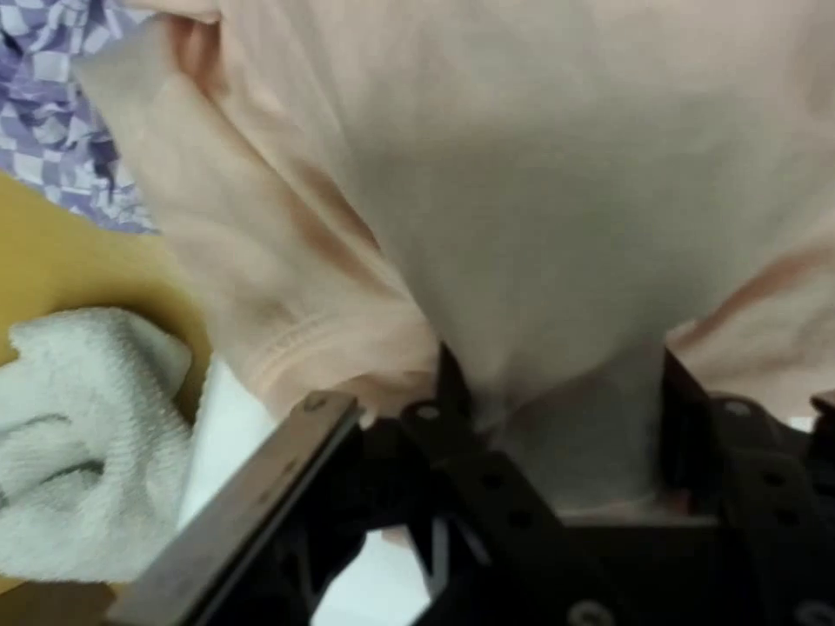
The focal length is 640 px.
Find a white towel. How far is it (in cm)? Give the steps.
Position in the image: (50, 505)
Edges: (35, 579), (84, 310)
Size in pixels = sqrt((84 - 35)^2 + (579 - 310)^2) = 273 px
Physical size ≈ 15.6 cm
Depth = focal length * physical size / size in pixels = 640 * 15.6 / 273 = 36.6 cm
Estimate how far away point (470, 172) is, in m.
0.147
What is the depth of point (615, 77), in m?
0.142
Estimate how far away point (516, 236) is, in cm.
14.5
